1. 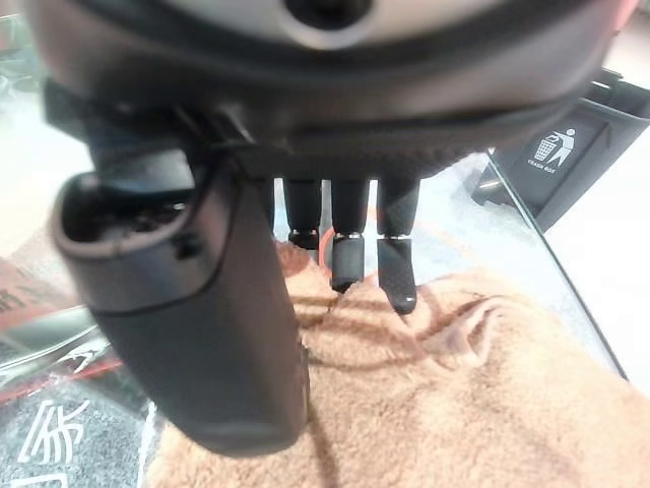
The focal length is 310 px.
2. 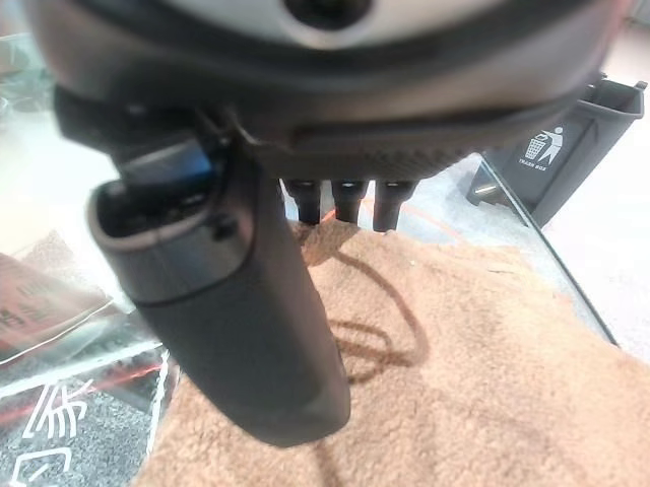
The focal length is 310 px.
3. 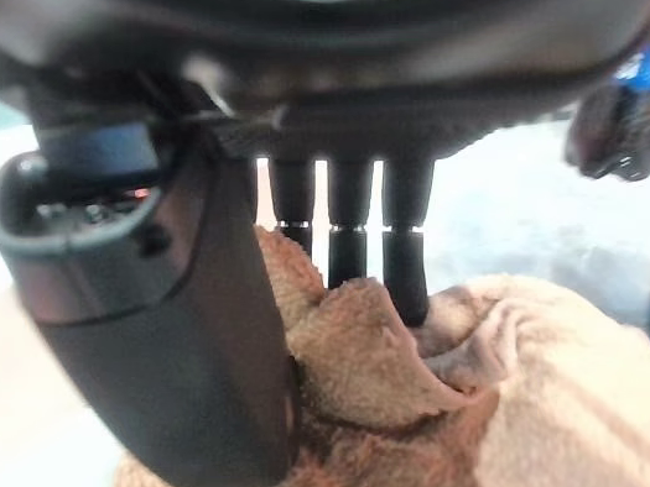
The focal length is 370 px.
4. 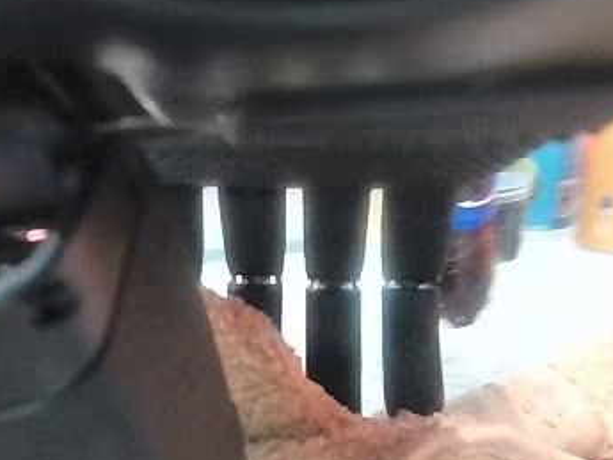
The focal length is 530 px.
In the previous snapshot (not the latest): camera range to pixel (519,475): 10.8cm.
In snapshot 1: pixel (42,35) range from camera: 4.0cm.
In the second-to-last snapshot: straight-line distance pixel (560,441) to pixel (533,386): 1.6cm.
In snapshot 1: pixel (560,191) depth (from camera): 81.7cm.
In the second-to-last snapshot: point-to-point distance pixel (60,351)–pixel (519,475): 12.0cm.
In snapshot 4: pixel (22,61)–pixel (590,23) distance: 5.1cm.
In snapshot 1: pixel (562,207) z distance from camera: 85.0cm.
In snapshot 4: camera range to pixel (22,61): 5.2cm.
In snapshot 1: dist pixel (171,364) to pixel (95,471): 13.6cm.
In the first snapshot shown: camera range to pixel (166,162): 5.1cm.
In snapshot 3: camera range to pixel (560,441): 11.0cm.
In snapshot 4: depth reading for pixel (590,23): 5.2cm.
